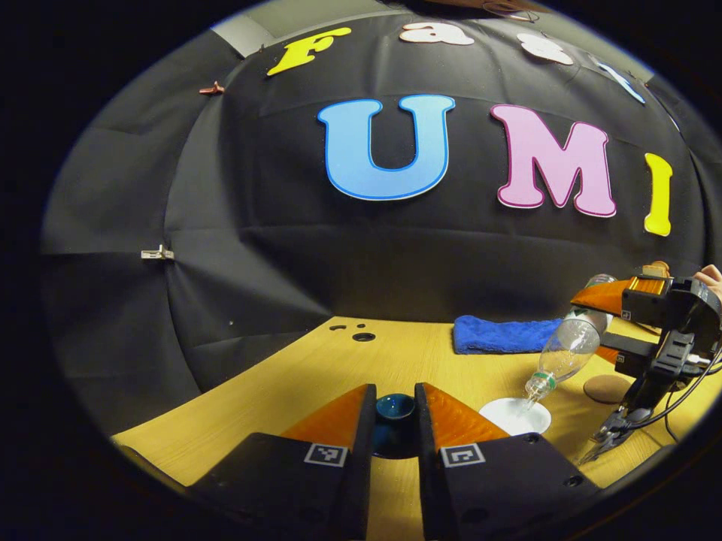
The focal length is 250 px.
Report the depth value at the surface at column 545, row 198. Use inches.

15.0 inches.

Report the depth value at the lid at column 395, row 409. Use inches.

4.5 inches.

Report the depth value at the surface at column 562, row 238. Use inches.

15.3 inches.

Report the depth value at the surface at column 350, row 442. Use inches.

2.9 inches.

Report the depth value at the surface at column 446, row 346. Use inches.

18.1 inches.

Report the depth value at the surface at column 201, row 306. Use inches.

21.7 inches.

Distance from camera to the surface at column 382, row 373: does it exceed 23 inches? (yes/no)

No.

